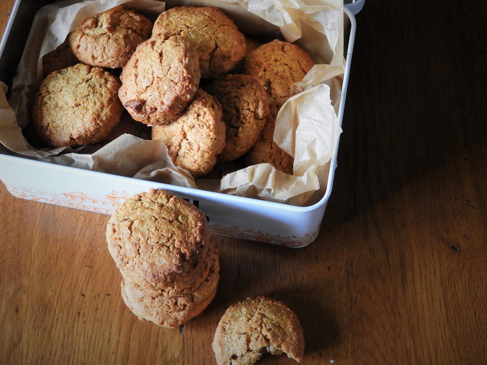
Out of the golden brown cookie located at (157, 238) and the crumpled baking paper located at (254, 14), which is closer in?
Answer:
golden brown cookie
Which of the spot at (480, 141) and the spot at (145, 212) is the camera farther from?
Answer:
spot at (480, 141)
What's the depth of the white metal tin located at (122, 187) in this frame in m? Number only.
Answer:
0.482
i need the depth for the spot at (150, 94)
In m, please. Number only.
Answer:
0.483
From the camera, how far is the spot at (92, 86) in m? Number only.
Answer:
0.510
